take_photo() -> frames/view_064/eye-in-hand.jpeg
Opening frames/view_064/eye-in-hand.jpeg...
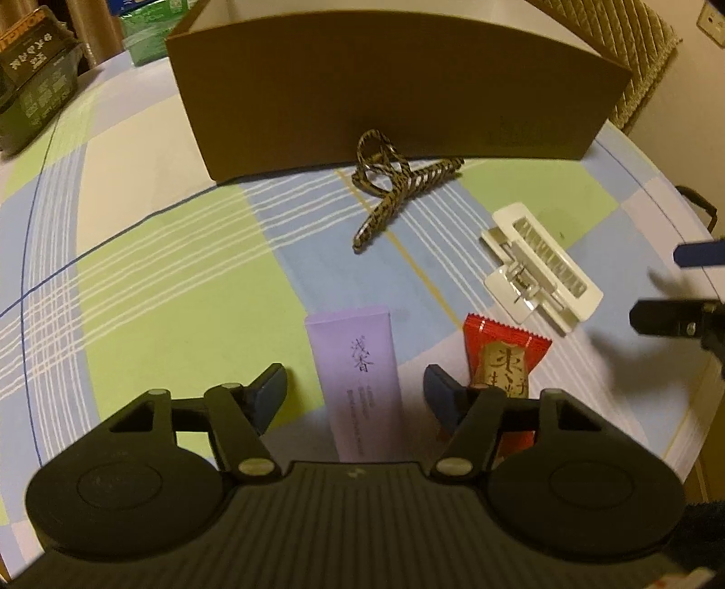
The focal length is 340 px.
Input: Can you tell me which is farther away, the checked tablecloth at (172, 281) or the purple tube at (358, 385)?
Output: the checked tablecloth
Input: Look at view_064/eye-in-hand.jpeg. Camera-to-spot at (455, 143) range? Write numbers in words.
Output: two hundred thirty-six millimetres
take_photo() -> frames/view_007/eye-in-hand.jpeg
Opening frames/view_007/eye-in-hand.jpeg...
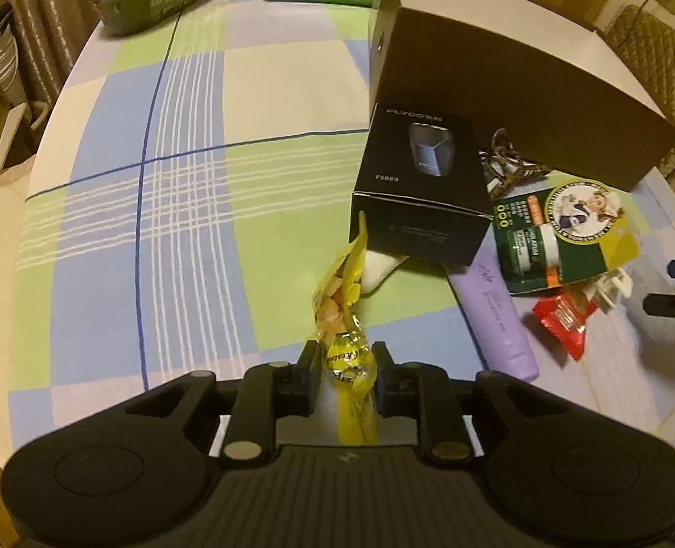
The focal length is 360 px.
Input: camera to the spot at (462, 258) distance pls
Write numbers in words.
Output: two hundred twelve millimetres
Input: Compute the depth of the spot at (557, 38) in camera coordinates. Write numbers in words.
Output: three hundred sixty-six millimetres
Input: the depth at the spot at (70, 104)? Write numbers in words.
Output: two hundred seventy-eight millimetres
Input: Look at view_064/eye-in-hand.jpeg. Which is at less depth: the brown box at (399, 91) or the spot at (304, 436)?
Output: the spot at (304, 436)
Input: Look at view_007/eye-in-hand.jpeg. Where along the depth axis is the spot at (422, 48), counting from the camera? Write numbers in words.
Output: two hundred twenty-one millimetres
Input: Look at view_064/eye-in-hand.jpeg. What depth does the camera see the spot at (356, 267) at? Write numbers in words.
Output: two hundred four millimetres
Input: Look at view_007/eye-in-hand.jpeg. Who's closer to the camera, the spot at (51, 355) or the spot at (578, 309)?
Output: the spot at (51, 355)
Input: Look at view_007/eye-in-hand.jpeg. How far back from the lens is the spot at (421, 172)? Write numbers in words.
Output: two hundred three millimetres
